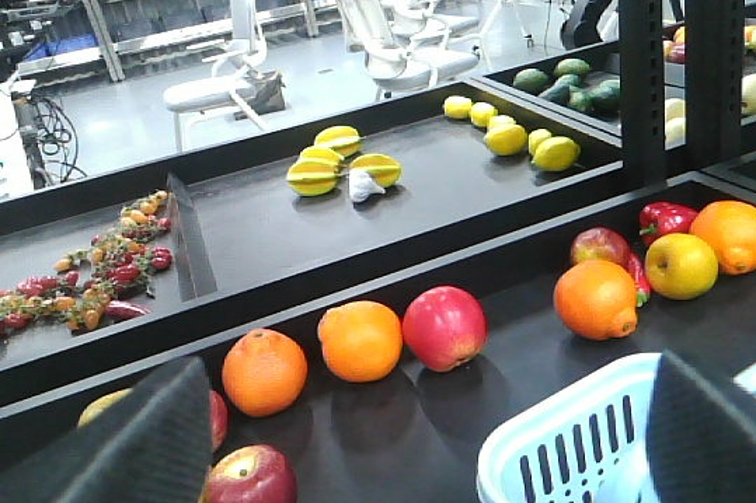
Distance the end effector must still advance to draw level with the pale blue-white slotted plastic basket?
About 31.0 cm along the axis.
Do I correct left or right to get aligned with the pale blue-white slotted plastic basket?
Going by the photo, right.
In the gripper frame, how far must I translate up or down so I'm aligned with the pale blue-white slotted plastic basket?
Nudge it 30.3 cm down.
